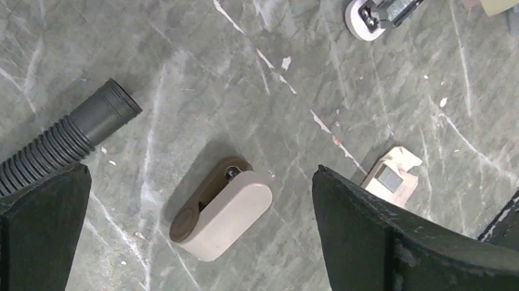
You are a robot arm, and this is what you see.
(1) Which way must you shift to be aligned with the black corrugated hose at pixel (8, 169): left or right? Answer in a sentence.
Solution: Aligning the TCP with the black corrugated hose at pixel (8, 169) requires a shift to the left.
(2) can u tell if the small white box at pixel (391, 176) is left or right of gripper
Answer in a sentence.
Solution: Horizontally, the small white box at pixel (391, 176) is offset from the gripper to the right.
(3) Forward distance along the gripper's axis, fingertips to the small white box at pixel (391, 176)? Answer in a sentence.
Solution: The gripper's remaining advance to be level with the small white box at pixel (391, 176) is 7.9 centimeters.
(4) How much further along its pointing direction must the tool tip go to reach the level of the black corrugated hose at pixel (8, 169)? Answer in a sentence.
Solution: To be level with the black corrugated hose at pixel (8, 169), the gripper must still advance 2.8 centimeters.
